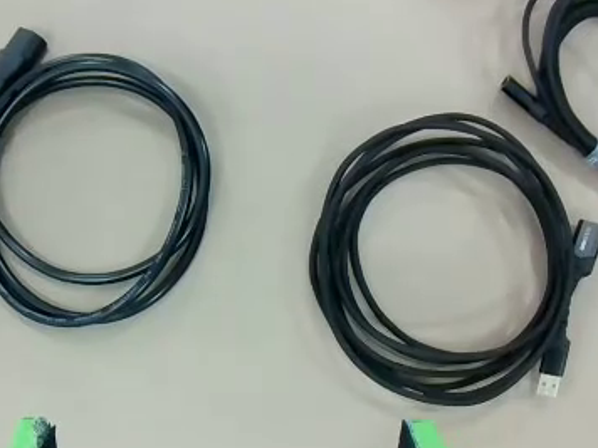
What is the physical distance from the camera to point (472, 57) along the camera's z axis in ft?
1.15

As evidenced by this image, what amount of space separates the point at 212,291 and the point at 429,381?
0.13 meters

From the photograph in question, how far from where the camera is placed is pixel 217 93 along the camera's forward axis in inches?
13.71

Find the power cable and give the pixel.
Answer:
[91, 193]

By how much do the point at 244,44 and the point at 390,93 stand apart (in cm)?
9.0

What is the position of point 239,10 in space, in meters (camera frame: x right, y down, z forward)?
(-0.033, -0.129, 0.355)

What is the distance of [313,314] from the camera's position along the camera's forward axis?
0.33m

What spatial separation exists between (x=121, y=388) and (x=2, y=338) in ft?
0.27

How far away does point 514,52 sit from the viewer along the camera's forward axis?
1.156 feet

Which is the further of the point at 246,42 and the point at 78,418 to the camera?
the point at 246,42

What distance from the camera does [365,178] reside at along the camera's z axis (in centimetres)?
34.0

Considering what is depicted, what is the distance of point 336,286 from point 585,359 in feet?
0.52

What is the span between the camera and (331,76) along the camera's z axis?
0.35 m

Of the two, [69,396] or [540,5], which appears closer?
[69,396]

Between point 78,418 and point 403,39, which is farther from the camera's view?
point 403,39

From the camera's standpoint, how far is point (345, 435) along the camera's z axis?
0.33 m

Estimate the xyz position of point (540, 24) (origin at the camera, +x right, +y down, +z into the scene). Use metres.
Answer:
(0.154, -0.126, 0.355)

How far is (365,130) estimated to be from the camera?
1.134ft
